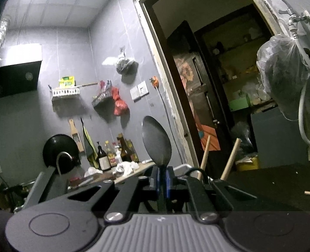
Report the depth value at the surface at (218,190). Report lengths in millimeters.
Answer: Roughly 76 millimeters.
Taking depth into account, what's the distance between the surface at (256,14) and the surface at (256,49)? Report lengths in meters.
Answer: Roughly 0.496 meters.
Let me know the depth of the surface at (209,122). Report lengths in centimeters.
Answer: Roughly 169.7 centimeters.
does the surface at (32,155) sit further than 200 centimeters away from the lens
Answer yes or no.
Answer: No.
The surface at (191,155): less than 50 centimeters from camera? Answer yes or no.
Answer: No.
